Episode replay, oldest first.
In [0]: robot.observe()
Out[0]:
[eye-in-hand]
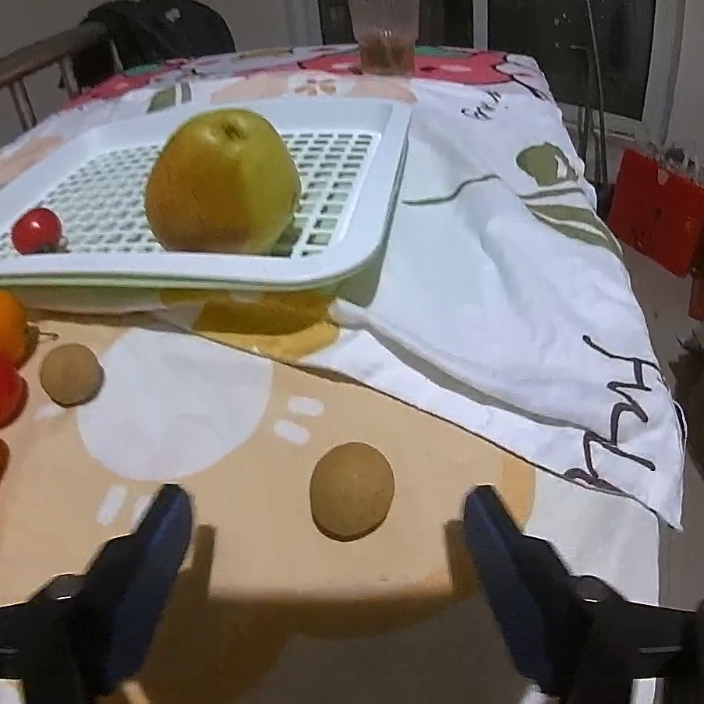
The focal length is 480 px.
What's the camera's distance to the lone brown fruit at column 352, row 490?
5.1 inches
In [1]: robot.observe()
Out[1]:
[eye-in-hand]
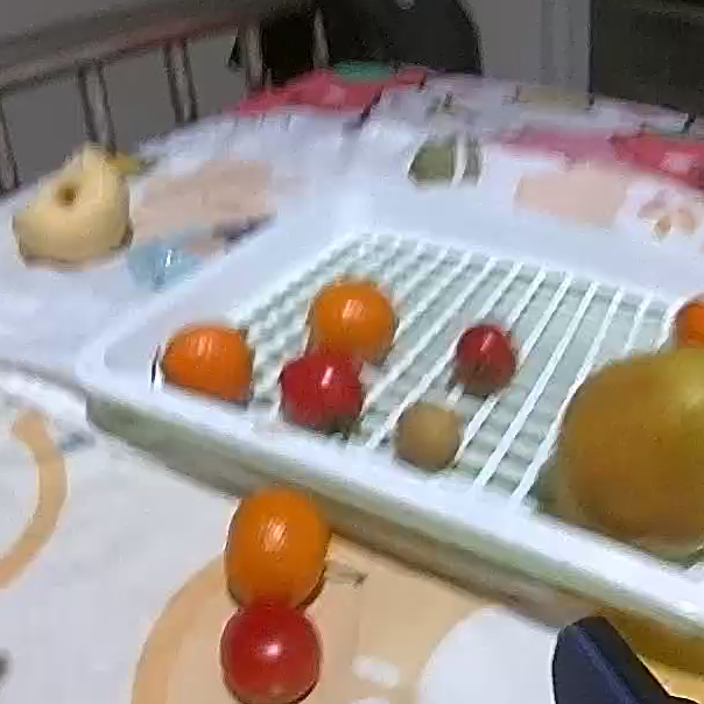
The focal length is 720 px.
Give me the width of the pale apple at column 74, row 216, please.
3.4 inches
